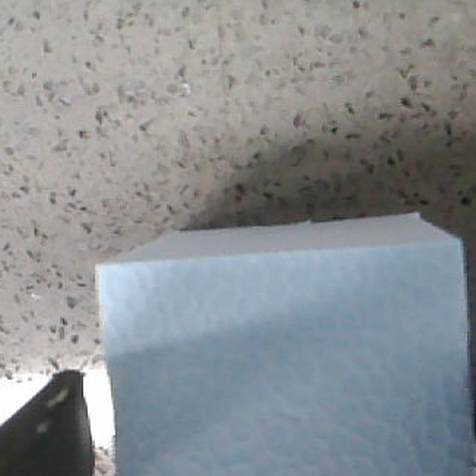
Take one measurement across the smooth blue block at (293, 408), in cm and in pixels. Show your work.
Physical size ≈ 5.8 cm
Endpoints: (115, 418), (469, 399)
Size in pixels = √((469 - 115)² + (418 - 399)²) = 355 px
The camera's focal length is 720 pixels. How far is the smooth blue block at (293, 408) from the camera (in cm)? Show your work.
Distance from the camera = focal length · physical size / size in pixels = 720 · 5.8 / 355 = 11.8 cm
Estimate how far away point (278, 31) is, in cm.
17.5
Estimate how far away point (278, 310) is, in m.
0.118
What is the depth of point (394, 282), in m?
0.116
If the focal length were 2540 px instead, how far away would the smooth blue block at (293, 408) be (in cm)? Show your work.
Distance from the camera = focal length · physical size / size in pixels = 2540 · 5.8 / 355 = 41.5 cm
